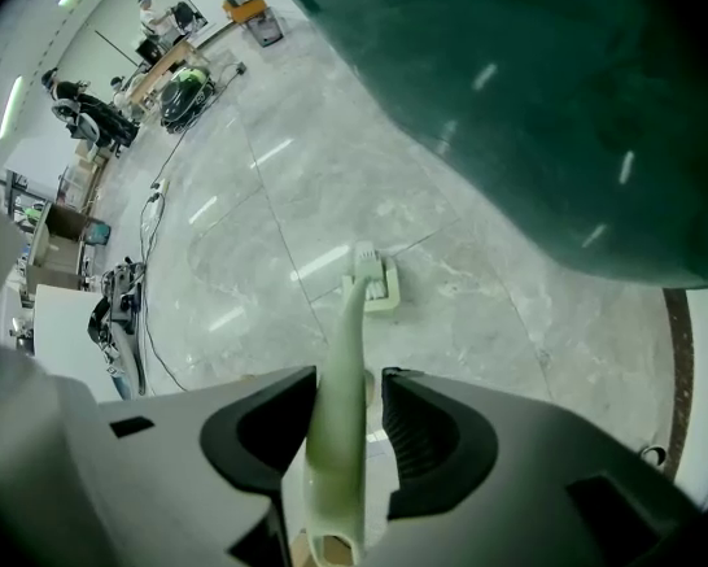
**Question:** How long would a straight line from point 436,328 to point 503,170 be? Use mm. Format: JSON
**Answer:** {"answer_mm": 330}

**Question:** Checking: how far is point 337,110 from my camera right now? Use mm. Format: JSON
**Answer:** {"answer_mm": 502}

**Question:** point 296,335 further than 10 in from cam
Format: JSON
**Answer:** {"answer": true}

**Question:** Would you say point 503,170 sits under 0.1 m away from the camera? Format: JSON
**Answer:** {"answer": false}

